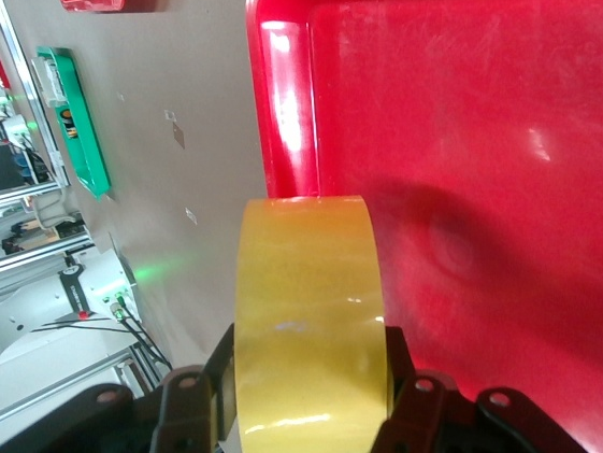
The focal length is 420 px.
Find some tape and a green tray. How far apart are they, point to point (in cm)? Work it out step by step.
Tape: at (309, 339), depth: about 13.4 cm
Green tray: at (89, 146), depth: about 89.4 cm
Difference across the image: about 56.6 cm
Depth difference = 89.4 - 13.4 = 76.0 cm
Total distance = sqrt(difference across the image^2 + depth difference^2) = sqrt(56.6^2 + 76.0^2) = 94.8 cm
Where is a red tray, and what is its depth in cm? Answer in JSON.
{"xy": [488, 86], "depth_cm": 16.8}
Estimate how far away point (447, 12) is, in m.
0.171
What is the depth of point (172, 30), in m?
0.398
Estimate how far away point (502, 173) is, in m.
0.175
